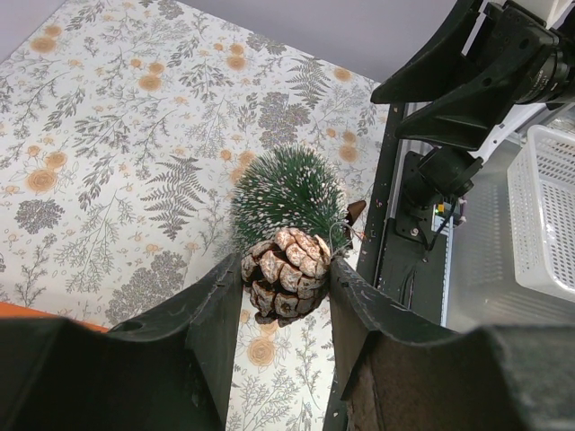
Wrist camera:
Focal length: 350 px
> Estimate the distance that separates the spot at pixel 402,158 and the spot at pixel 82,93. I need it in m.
0.619 m or so.
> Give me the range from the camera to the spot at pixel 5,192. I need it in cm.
Close to 51.9 cm.
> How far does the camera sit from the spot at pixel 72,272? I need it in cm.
Somewhere near 49.3 cm.
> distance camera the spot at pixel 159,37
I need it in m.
I'd say 0.713 m.
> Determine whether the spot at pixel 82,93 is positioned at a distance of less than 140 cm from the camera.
Yes
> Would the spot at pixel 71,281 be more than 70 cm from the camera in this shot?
No
